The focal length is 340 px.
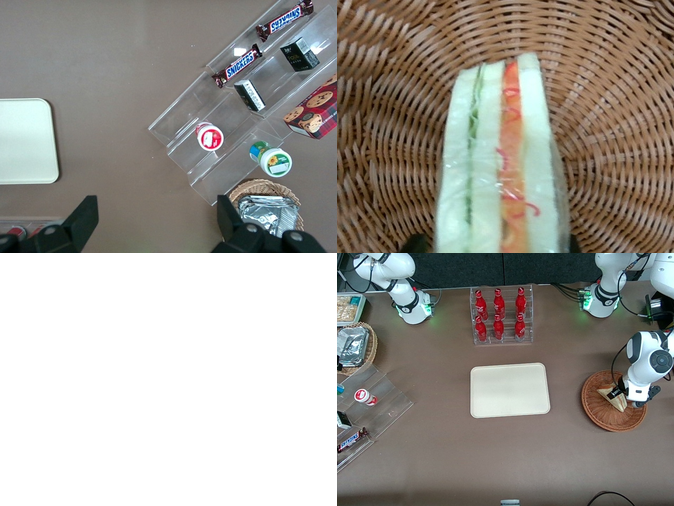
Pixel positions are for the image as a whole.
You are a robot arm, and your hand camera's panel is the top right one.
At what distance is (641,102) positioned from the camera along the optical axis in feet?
0.645

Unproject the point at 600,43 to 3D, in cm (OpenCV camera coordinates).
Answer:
(5.5, -4.8, 19.5)

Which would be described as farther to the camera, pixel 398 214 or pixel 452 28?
pixel 398 214

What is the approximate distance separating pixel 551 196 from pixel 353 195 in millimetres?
145

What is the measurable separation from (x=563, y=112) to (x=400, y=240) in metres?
0.138

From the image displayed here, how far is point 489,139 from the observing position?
153mm

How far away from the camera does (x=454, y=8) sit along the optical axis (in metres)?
0.201

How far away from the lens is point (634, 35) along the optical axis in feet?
0.630

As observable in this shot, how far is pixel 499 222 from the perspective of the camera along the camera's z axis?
0.130m

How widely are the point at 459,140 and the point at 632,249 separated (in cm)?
13.9

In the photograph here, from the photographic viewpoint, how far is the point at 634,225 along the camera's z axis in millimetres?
209

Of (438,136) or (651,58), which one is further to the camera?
(438,136)

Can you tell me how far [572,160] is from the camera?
21.1 cm

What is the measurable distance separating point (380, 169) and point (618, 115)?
0.155 metres

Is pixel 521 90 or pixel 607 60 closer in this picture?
pixel 521 90

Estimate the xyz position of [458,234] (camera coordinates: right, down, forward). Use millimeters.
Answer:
(-18, 42, 131)

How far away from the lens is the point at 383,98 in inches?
8.43
